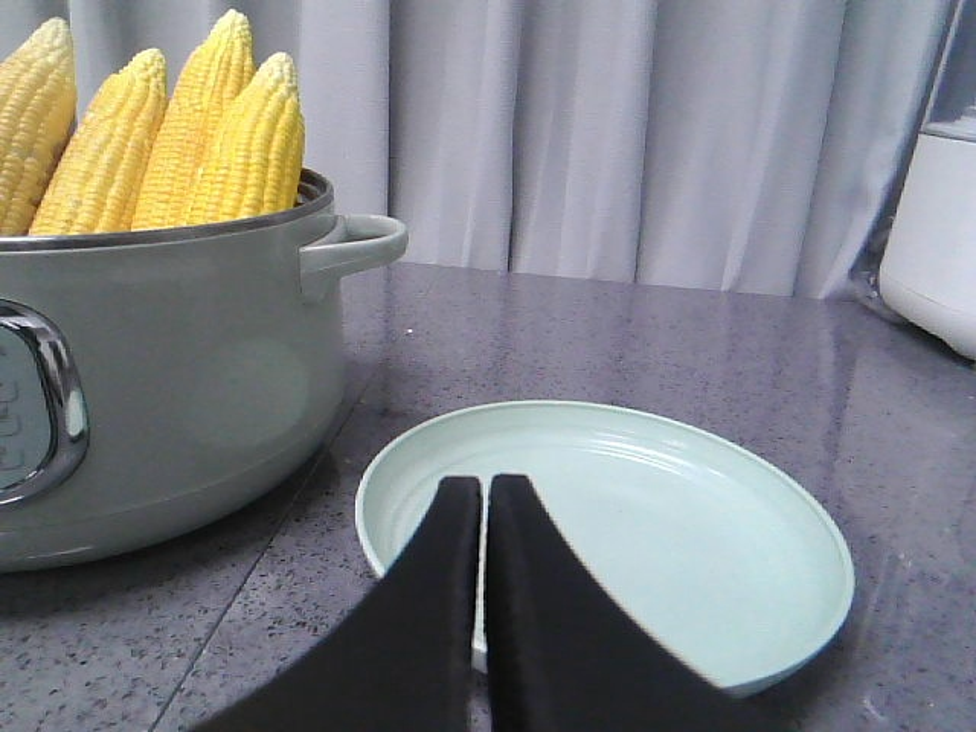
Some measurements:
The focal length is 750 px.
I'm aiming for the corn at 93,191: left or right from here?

Left for the corn at 93,191.

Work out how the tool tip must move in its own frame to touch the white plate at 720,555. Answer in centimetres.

Move 10.0 cm to the right, 12.8 cm down and 16.4 cm forward.

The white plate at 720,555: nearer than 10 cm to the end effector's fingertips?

no

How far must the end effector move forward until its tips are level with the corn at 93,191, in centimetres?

Close to 27.9 cm.

